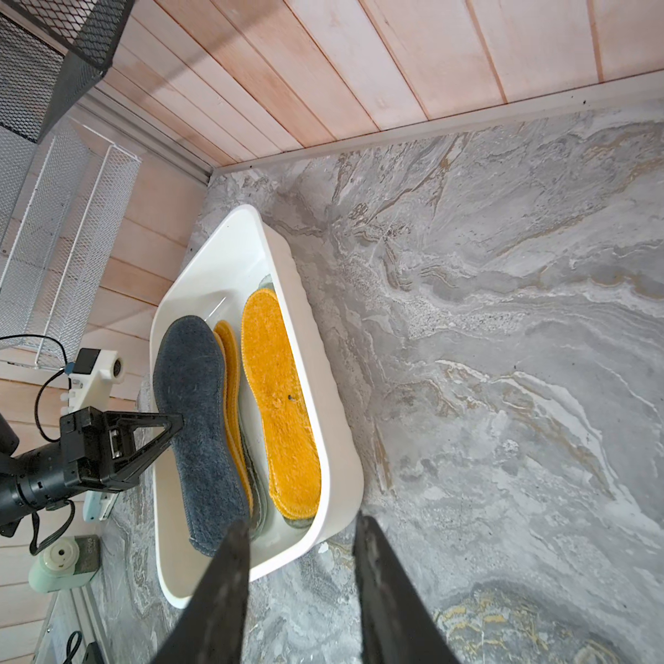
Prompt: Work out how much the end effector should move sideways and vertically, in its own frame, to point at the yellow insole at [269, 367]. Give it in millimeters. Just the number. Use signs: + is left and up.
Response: (40, -118)

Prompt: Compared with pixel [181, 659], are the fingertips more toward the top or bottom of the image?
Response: Top

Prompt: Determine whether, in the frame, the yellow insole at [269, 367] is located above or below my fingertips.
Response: Above

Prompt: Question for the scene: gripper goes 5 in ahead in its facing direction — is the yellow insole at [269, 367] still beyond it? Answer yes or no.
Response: Yes

